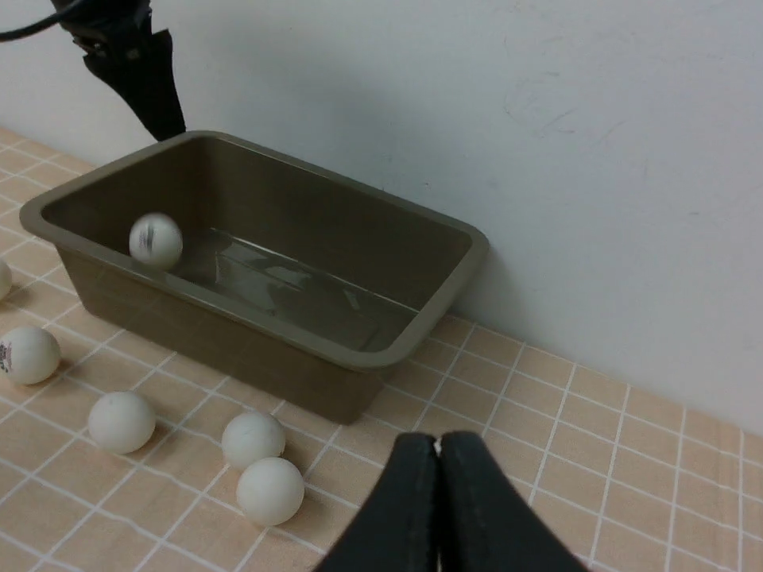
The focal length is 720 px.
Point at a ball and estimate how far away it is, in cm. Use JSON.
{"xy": [270, 483], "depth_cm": 42.7}
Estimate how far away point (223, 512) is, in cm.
44.6
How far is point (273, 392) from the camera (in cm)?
53.0
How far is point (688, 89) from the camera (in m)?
0.50
